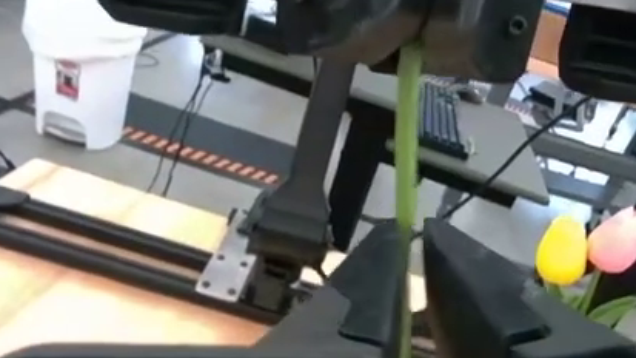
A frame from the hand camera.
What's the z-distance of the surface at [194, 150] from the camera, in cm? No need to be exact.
about 259 centimeters
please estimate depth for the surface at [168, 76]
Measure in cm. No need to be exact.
about 333 centimeters
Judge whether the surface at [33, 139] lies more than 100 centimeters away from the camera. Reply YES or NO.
YES
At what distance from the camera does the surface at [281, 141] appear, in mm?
about 2938 millimeters
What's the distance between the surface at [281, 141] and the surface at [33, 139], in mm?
about 1215 millimeters
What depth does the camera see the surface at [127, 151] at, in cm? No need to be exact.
about 245 centimeters
